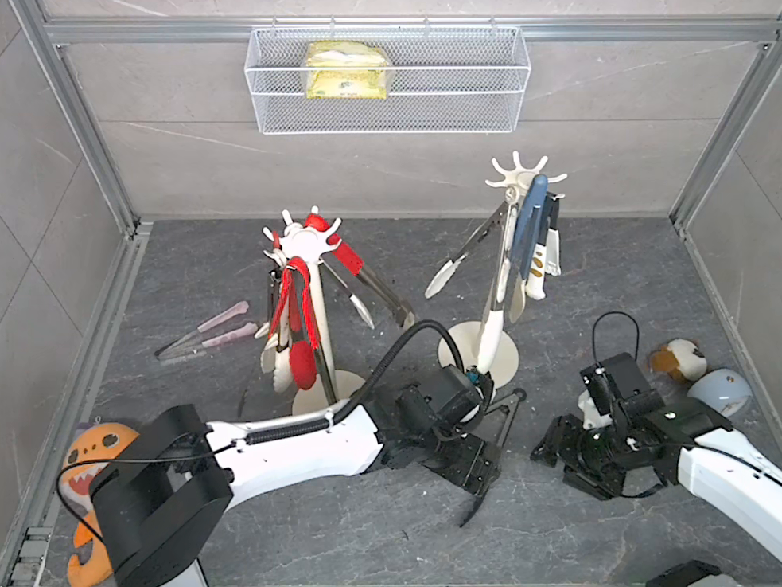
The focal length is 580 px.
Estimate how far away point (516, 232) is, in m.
0.720
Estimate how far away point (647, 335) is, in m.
1.053
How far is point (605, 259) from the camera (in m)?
1.170
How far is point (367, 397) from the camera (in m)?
0.621
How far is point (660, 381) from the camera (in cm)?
99.2
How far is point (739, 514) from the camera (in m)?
0.524
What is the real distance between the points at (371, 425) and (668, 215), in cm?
97.8
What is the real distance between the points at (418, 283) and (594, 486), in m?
0.497
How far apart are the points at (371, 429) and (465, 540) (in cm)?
35.8
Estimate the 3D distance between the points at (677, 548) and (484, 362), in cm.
40.4
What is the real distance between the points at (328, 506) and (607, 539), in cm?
40.5
